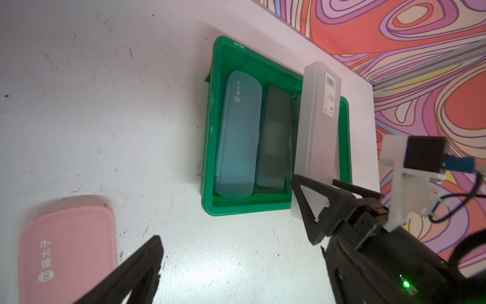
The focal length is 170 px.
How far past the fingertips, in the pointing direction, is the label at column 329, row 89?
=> ~21.4 centimeters.
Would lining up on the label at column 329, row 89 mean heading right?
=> Yes.
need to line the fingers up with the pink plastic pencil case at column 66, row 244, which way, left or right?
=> Left.
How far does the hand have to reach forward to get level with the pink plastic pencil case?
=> ~5.6 centimeters.
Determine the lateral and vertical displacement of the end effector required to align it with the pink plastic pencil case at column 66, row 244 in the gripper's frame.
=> Left 18.8 centimeters; down 7.7 centimeters.
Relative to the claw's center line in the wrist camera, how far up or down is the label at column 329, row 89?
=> Up 4.7 centimeters.
